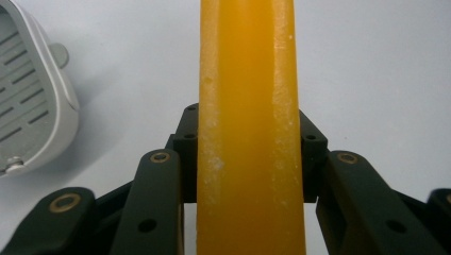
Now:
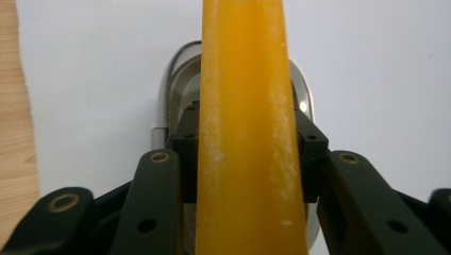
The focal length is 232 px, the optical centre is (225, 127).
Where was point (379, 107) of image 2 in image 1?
[173, 13]
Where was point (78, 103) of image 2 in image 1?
out of view
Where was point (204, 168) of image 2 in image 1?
moved
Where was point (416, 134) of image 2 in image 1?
hidden
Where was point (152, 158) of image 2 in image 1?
on the gripper
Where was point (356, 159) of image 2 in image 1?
on the gripper
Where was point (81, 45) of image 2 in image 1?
out of view
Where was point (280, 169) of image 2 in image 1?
moved
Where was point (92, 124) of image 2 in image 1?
out of view
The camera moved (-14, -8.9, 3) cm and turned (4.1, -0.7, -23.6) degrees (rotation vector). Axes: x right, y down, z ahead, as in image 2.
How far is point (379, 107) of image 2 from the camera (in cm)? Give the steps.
Same point in image 1: (173, 13)
Lens distortion: small
Without the rotation = (173, 13) rotated by (-4.1, 0.7, 23.6) degrees = (222, 23)
Shift in x = 222 - 379 = -157 px
Pixels from centre = 222 - 225 = -3 px
Depth = (focal length · move right - pixels from centre · move ahead) / shift = (232 · (-14) - (-3) · 3) / (-157) = (-3248 - (-9)) / (-157) = -3239 / (-157) = 20.6 cm
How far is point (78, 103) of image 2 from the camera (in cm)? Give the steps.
Same point in image 1: out of view, so can't triangulate
Estimated depth ≈ 16.2 cm
